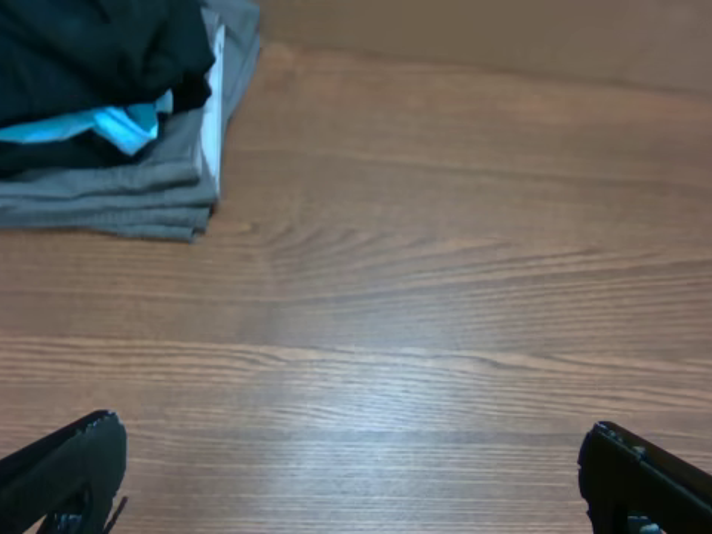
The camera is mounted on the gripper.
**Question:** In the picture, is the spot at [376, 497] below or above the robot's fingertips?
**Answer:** below

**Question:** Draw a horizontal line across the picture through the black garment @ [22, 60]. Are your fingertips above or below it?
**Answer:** below

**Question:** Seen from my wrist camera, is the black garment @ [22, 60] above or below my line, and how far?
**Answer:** 5.6 cm up

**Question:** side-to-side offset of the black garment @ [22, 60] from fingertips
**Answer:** 23.4 cm to the left

